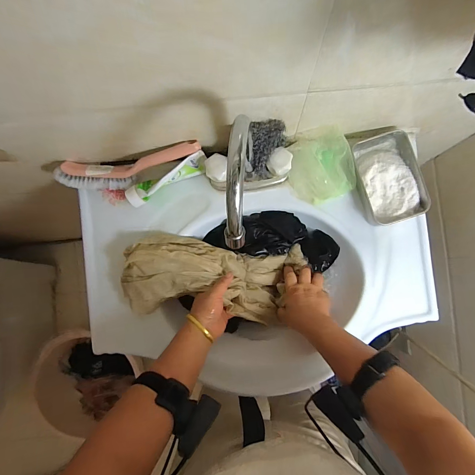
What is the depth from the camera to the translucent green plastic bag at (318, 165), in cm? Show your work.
Edge pixels: (320, 128), (320, 204)
Actual size across the line of sight ~ 13.1 cm
Size in the image = 204 - 128 = 76 px
Focal length ~ 280 px
Depth = focal length * actual size / size in the image = 280 * 13.1 / 76 = 48.3 cm
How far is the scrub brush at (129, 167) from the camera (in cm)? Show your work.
Edge pixels: (53, 175), (201, 150)
Actual size across the line of sight ~ 25.3 cm
Size in the image = sqrt((201 - 53)**2 + (175 - 150)**2) = 150 px
Depth = focal length * actual size / size in the image = 280 * 25.3 / 150 = 47.2 cm
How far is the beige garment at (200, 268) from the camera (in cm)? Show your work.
Edge pixels: (126, 249), (306, 265)
Actual size across the line of sight ~ 31.9 cm
Size in the image = sqrt((306 - 126)**2 + (265 - 249)**2) = 181 px
Depth = focal length * actual size / size in the image = 280 * 31.9 / 181 = 49.3 cm
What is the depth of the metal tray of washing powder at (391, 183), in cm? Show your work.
Edge pixels: (374, 136), (400, 221)
Actual size across the line of sight ~ 15.8 cm
Size in the image = sqrt((400 - 374)**2 + (221 - 136)**2) = 89 px
Depth = focal length * actual size / size in the image = 280 * 15.8 / 89 = 49.7 cm
